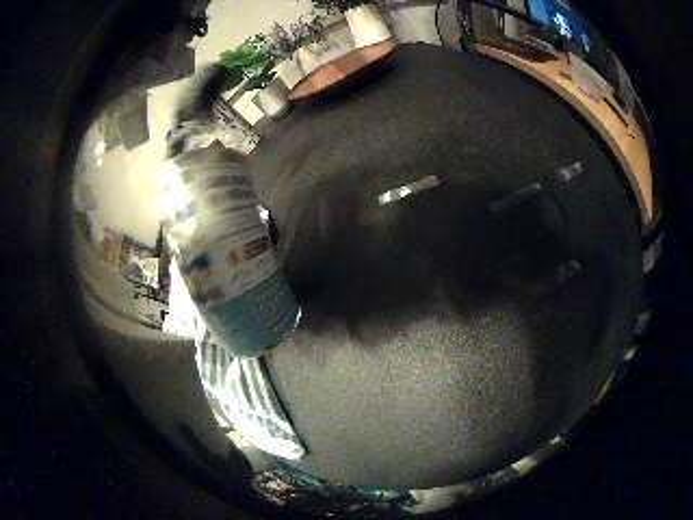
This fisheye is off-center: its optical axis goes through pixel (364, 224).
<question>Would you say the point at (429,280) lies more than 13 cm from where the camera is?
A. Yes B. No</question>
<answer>B. No</answer>
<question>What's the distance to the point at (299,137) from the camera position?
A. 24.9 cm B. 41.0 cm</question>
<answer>A. 24.9 cm</answer>
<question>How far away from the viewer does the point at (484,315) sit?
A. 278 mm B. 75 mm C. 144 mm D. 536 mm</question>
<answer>B. 75 mm</answer>
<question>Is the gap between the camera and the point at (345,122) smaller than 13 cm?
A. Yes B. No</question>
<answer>B. No</answer>
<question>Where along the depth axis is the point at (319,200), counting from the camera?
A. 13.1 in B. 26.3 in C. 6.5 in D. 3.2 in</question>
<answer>C. 6.5 in</answer>
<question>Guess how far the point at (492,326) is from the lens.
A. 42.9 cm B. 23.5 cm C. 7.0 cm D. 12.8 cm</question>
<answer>C. 7.0 cm</answer>
